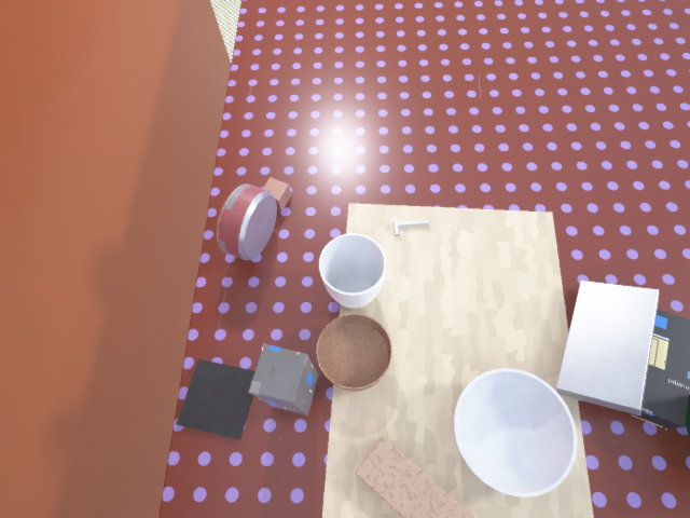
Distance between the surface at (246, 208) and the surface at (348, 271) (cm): 13.9
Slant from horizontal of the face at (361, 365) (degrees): 0
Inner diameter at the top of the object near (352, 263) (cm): 6.5
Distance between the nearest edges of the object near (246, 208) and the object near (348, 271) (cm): 8.9
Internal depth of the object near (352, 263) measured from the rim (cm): 7.6
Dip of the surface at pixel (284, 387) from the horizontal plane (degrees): 0
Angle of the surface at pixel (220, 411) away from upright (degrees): 90
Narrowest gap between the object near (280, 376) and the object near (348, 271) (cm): 7.2
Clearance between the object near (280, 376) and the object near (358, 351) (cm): 0.5
